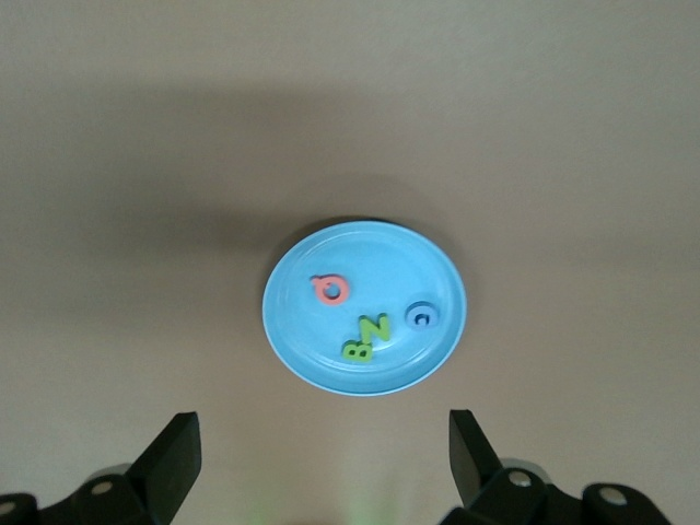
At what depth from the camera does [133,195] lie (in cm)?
39.0

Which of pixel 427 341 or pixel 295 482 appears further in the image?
pixel 295 482

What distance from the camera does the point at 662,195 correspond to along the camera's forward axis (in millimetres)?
390

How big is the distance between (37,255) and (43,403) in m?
0.195

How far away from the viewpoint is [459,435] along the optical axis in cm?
13.2

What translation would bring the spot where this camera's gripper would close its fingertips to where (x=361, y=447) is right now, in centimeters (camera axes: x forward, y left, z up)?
(35.8, -2.2, -16.8)

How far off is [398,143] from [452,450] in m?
0.285

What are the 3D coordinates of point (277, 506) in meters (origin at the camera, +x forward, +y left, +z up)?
(0.568, 0.102, -0.328)

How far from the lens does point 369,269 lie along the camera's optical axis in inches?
16.45

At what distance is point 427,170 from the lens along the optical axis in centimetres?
38.1

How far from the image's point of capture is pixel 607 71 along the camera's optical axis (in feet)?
1.138

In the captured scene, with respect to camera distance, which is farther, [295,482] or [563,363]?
[295,482]

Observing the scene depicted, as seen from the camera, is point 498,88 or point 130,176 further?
point 130,176

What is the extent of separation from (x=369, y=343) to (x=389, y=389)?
5.5cm

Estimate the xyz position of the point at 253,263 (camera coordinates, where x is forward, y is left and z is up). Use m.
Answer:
(0.419, 0.098, 0.001)

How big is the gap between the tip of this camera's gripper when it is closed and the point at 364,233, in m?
0.249

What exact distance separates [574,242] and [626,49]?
0.551 feet

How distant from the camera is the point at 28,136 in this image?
1.207ft

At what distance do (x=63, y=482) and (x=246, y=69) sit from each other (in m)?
0.567

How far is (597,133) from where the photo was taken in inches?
14.47

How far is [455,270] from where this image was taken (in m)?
0.394

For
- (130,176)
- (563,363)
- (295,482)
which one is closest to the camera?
(130,176)

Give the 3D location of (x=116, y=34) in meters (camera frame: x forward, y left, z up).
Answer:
(0.336, 0.189, 0.184)

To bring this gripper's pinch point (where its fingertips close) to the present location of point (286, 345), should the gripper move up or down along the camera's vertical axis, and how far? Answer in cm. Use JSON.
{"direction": "down", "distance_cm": 2.4}

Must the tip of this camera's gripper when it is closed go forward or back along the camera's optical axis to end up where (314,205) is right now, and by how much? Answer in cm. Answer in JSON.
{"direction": "forward", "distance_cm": 23.1}

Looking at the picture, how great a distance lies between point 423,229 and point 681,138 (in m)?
0.237

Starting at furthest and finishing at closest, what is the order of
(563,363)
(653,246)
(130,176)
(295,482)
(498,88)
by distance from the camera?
1. (295,482)
2. (563,363)
3. (653,246)
4. (130,176)
5. (498,88)
